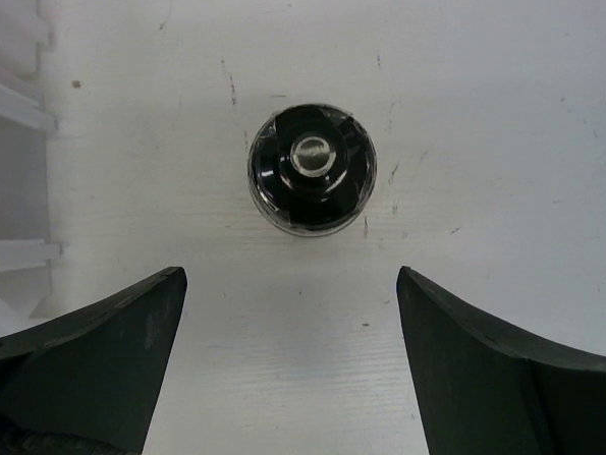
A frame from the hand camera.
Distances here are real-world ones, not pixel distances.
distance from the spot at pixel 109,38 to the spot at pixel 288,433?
approx 310 millimeters
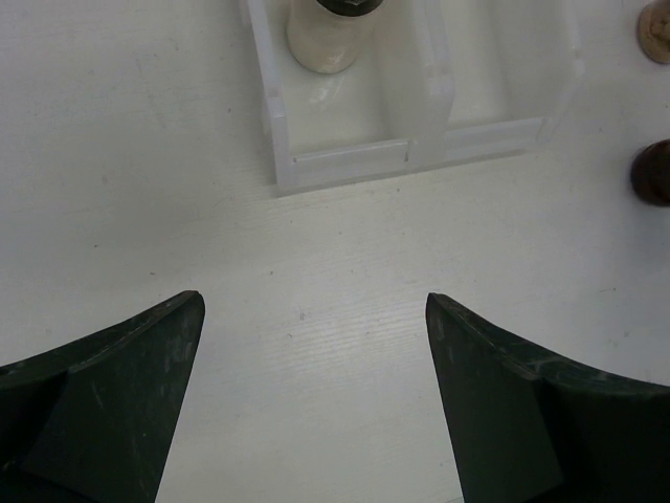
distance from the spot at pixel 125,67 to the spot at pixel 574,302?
approx 453 millimeters
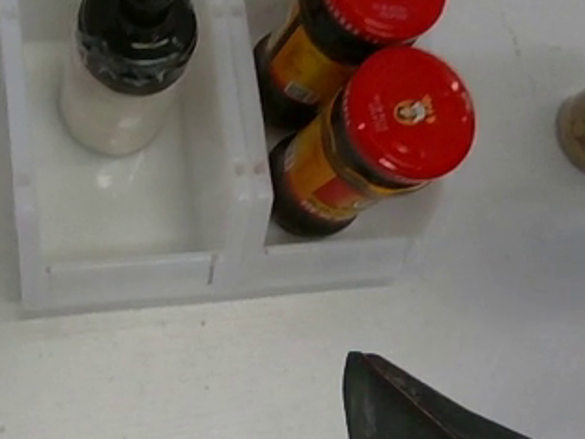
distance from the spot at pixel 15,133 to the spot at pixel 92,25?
approx 65 millimeters
